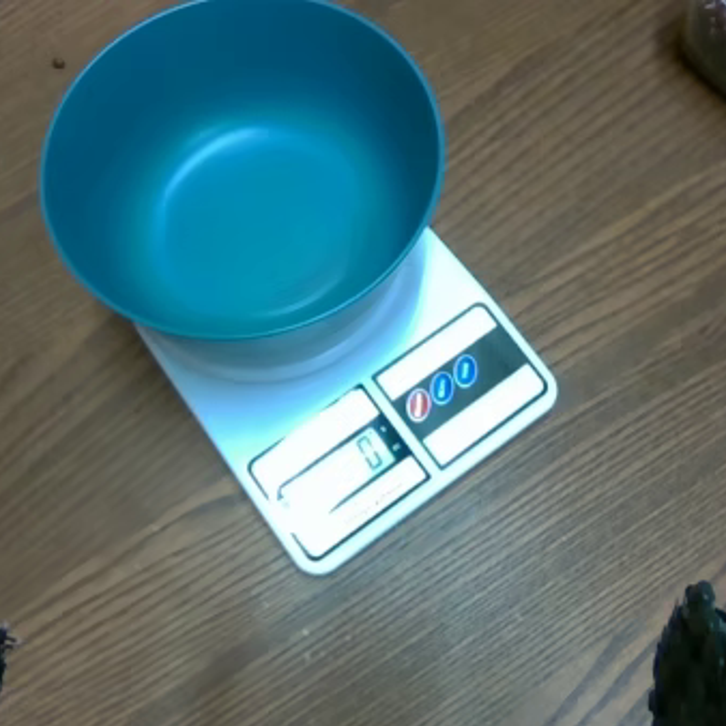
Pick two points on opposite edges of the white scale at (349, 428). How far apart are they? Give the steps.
Real size ≈ 15.3 cm
Opposite edges: (223, 459), (480, 283)
Size in pixels = √((480 - 223)² + (459 - 283)²) = 311 px
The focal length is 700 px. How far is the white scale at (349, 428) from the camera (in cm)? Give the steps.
Depth = focal length · real size / size in pixels = 700 · 15.3 / 311 = 34.4 cm
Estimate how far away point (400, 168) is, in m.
0.323
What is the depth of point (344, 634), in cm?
32.1
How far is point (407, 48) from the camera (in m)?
0.427
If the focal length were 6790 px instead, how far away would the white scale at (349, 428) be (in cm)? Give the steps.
Depth = focal length · real size / size in pixels = 6790 · 15.3 / 311 = 334.0 cm
